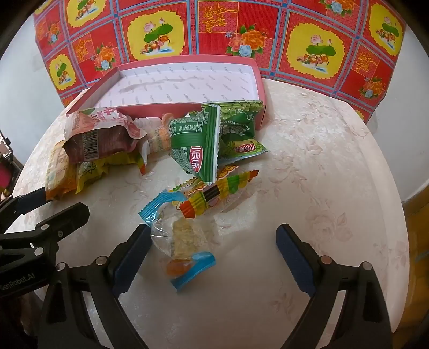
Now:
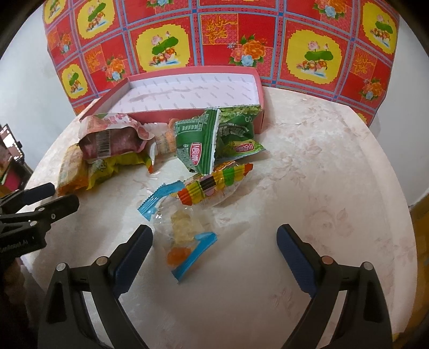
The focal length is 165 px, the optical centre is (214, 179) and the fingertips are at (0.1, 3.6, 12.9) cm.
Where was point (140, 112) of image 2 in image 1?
[131, 106]
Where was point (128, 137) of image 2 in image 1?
[117, 137]
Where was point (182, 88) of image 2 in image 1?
[175, 77]
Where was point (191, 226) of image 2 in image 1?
[192, 239]
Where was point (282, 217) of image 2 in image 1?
[282, 220]
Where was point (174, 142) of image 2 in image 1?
[168, 140]
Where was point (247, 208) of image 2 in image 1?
[248, 213]
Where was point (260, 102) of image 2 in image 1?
[261, 97]
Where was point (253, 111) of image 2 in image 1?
[255, 107]
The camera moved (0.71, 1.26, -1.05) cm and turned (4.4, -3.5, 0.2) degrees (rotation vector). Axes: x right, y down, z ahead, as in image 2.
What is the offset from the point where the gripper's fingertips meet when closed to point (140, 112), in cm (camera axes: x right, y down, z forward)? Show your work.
In image 1: (131, 106)
Lens distortion: too large to triangulate
Depth ≈ 17.3 cm
Right of the camera ≈ -8.9 cm
Down from the camera ≈ -8.1 cm
Offset = (right, down, depth) - fingertips = (-8.9, -8.1, 17.3) - (0.1, 3.6, 12.9) = (-9.0, -11.7, 4.4) cm
Is that point where the fingertips would close? no
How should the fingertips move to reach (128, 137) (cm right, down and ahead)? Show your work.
In image 1: (117, 137)
Lens distortion: large, but it mostly cancels out here
Corrected for the turn = (117, 137) rotated by (-4.4, 3.5, -0.2) degrees = (131, 152)
Shift in y = 152 - 137 = 15 px
Pixels from centre = 152 - 179 = -27 px
Depth = (focal length · move down - pixels from centre · move ahead) / shift = (165 · 1.26 - (-27) · (-1.05)) / 15 = (207.9 - 28.35) / 15 = 179.55 / 15 = 12.0 cm
Right of the camera ≈ -7.2 cm
Down from the camera ≈ -3.5 cm
Offset = (right, down, depth) - fingertips = (-7.2, -3.5, 12.0) - (0.1, 3.6, 12.9) = (-7.3, -7.1, -0.9) cm
Is that point where the fingertips would close? no
